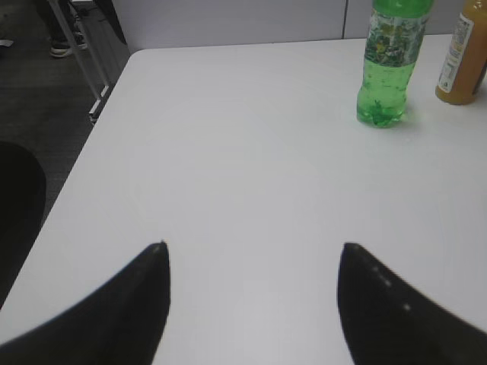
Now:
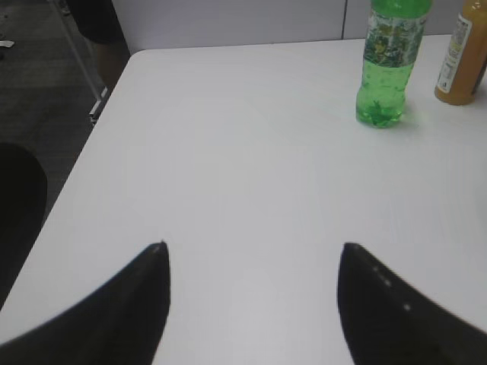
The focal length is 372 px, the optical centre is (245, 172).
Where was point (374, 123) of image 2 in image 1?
[375, 123]
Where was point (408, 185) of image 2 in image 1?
[409, 185]
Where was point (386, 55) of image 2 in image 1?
[388, 55]
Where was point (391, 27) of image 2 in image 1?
[392, 27]
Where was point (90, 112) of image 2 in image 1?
[90, 112]
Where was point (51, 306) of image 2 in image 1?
[51, 307]
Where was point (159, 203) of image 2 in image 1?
[159, 203]
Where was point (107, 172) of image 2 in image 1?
[107, 172]
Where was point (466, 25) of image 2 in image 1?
[467, 25]
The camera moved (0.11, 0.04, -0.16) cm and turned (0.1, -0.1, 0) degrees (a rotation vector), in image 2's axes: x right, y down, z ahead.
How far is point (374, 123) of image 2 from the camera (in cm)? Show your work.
Match in image 1: (375, 123)
Lens distortion: small
Without the rotation = (375, 123) rotated by (-0.1, 0.1, 0) degrees = (376, 124)
Disparity in x = 376 - 374 = 2 px, too small to triangulate
Depth by eye ≈ 45.9 cm
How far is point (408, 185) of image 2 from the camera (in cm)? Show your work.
Match in image 1: (409, 185)
Lens distortion: small
Without the rotation = (409, 185) rotated by (-0.1, 0.1, 0) degrees = (410, 186)
Disparity in x = 410 - 408 = 2 px, too small to triangulate
Depth by eye ≈ 40.3 cm
